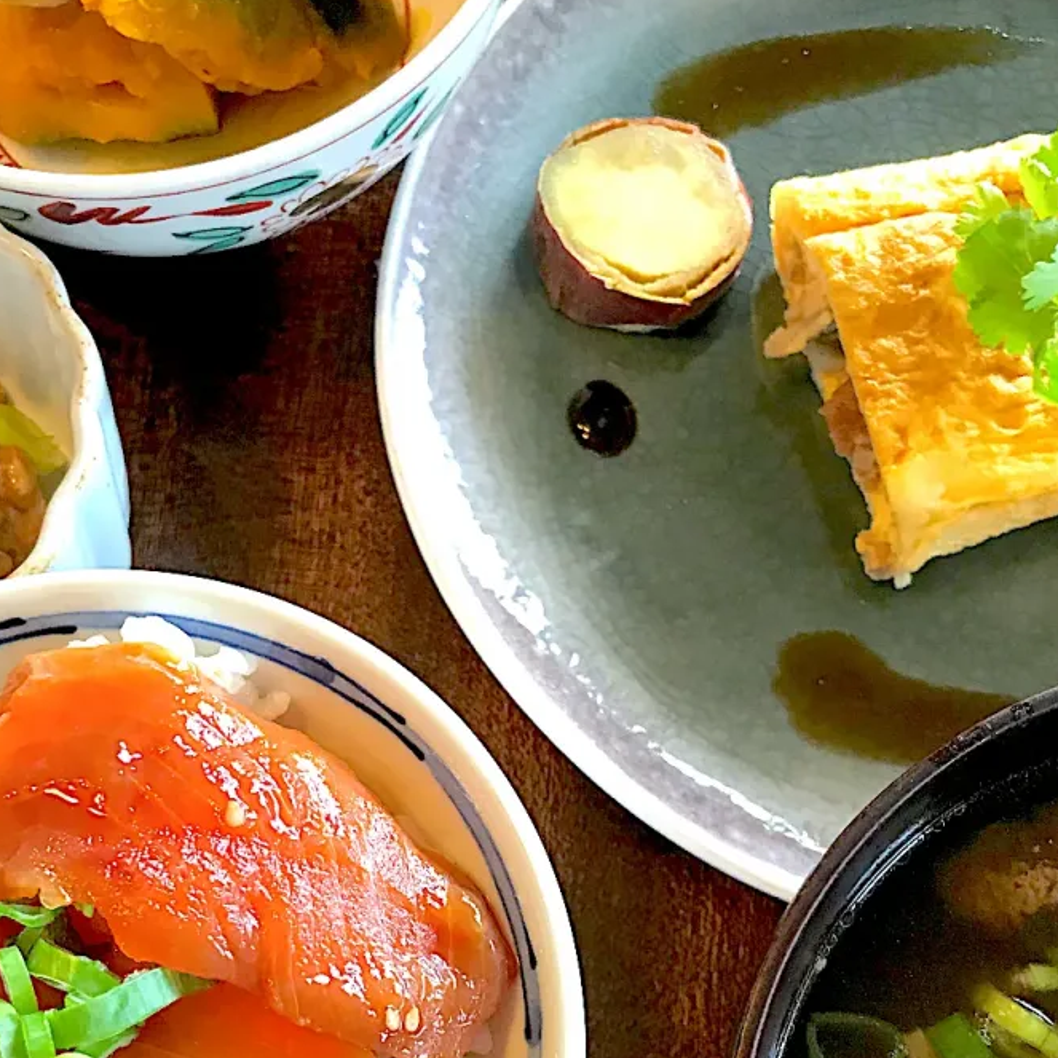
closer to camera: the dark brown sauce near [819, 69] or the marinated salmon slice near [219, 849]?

the marinated salmon slice

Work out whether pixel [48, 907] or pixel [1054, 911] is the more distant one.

pixel [1054, 911]

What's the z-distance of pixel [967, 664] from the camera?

0.327 m

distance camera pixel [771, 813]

0.315 m

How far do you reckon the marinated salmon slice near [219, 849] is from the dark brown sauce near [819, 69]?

0.175 m

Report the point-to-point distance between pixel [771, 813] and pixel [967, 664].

0.039 m

